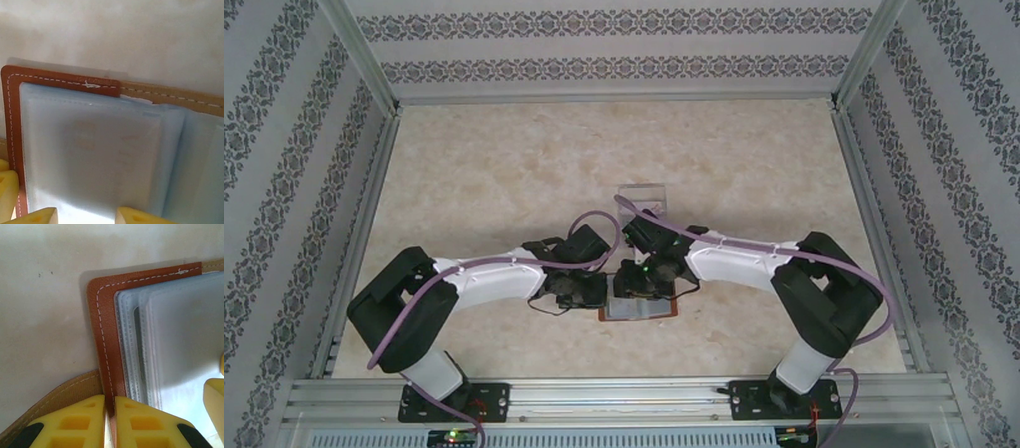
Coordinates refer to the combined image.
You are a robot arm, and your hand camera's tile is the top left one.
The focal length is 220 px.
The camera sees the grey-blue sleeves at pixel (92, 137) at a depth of 8.7 centimeters.
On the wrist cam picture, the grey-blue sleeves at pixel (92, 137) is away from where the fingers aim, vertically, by 3.3 centimeters up.
